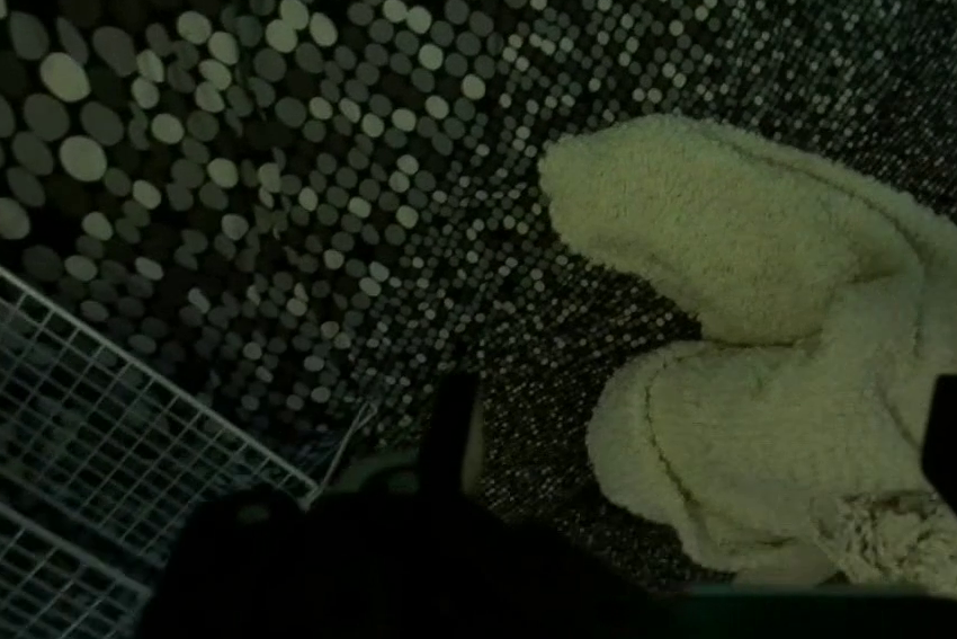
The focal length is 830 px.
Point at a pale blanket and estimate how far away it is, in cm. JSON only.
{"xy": [851, 299], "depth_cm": 67.9}
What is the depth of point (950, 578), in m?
0.69
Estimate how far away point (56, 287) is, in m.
0.92
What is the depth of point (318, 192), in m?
0.83
